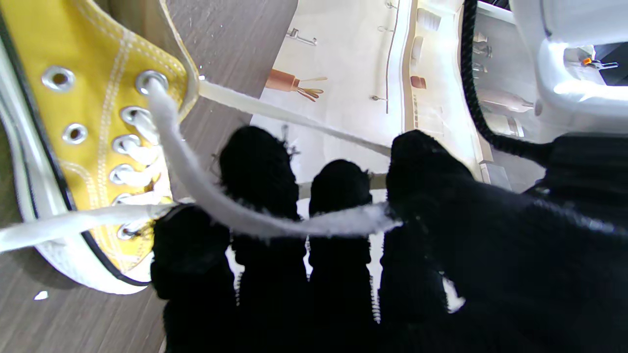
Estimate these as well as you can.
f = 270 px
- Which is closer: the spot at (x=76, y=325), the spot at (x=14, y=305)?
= spot at (x=14, y=305)
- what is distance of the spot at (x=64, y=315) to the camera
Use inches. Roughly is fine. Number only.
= 7
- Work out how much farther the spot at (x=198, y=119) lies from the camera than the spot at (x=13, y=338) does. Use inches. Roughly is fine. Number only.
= 7
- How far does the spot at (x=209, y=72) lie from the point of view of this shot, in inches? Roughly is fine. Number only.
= 12
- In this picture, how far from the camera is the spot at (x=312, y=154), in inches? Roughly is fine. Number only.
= 21
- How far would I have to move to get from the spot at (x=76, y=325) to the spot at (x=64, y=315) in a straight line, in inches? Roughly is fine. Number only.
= 1
